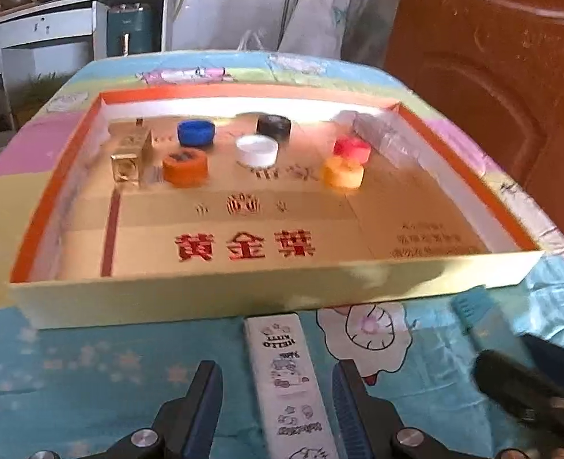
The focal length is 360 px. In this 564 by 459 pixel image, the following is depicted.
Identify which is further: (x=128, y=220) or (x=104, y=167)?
(x=104, y=167)

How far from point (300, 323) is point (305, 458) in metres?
0.061

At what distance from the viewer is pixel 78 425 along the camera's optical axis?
0.106 meters

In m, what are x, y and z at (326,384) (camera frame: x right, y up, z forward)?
(0.019, -0.065, 0.139)

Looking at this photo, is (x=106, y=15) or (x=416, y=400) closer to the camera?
(x=416, y=400)

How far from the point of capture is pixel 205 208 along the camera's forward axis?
0.207 m

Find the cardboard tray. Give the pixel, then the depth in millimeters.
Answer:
(284, 291), 153 millimeters

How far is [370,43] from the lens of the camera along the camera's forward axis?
4.726 feet

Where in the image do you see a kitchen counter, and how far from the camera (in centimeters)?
[65,14], 112.7 centimeters

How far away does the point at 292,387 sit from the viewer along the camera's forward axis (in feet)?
0.419

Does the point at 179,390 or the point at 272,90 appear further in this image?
the point at 272,90

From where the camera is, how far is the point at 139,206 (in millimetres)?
199

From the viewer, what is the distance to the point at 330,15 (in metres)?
1.236

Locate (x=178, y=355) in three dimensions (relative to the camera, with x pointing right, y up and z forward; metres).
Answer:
(-0.045, -0.053, 0.140)

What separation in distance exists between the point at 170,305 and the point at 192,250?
46 mm

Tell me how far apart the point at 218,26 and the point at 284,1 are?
40.7cm

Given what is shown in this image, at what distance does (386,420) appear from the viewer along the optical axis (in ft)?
0.266

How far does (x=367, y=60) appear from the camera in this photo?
1.480m

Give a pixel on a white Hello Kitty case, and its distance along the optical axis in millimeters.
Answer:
[295, 406], 122 millimeters

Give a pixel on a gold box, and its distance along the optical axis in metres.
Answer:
(127,164), 0.213 metres

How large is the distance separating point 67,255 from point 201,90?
199 mm
